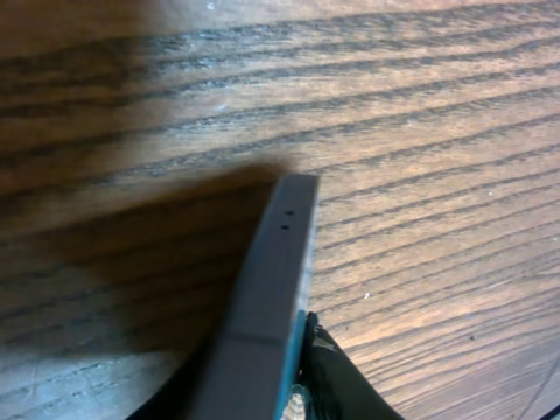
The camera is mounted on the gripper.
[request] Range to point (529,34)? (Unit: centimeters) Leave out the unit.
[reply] 9.6
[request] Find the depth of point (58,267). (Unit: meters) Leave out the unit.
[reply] 0.069
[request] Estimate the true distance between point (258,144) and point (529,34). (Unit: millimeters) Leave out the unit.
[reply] 77
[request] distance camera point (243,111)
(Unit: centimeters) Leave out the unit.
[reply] 7.2
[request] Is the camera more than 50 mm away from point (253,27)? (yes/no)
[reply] Yes
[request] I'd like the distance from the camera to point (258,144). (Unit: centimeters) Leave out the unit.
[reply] 7.6
